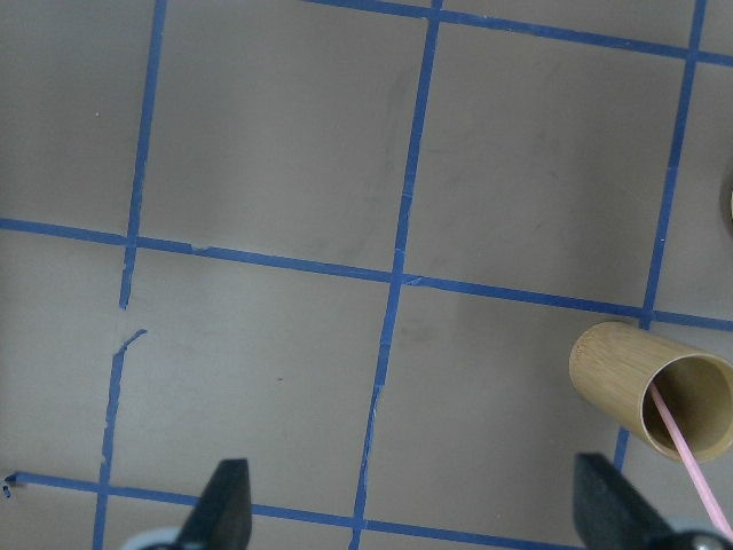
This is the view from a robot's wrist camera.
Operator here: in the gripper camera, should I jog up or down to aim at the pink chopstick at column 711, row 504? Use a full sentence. To aim directly at the pink chopstick at column 711, row 504, the end effector must shift, in its own camera frame, down.
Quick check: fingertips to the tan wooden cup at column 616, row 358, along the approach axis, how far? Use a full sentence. The gripper's remaining advance to be level with the tan wooden cup at column 616, row 358 is 0.264 meters.
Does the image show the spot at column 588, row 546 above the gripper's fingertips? No.
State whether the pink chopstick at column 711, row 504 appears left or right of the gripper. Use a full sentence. To bring the tool in line with the pink chopstick at column 711, row 504, nudge it right.
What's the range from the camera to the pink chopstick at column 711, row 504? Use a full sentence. Seen from the camera, the pink chopstick at column 711, row 504 lies at a depth of 0.344 meters.
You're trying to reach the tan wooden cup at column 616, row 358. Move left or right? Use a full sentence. To bring the tool in line with the tan wooden cup at column 616, row 358, nudge it right.
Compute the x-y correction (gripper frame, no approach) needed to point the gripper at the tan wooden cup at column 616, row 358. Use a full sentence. Aligning the claw with the tan wooden cup at column 616, row 358 in the end effector's frame takes 0.185 meters right and 0.038 meters down.
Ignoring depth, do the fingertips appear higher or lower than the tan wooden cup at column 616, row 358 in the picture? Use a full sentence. In the picture, the fingertips appear lower than the tan wooden cup at column 616, row 358.
